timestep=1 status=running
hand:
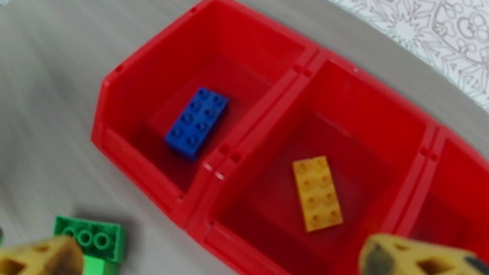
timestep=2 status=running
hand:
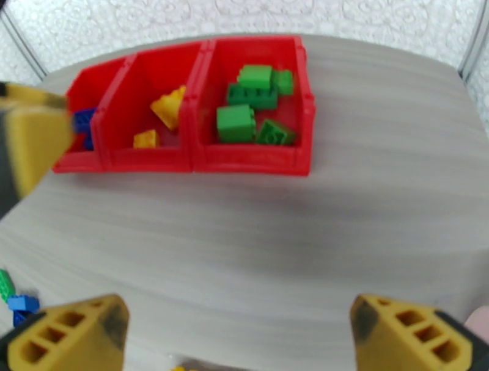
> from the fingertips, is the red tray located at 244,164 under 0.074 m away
No
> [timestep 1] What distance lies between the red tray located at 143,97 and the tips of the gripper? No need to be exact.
0.23 m
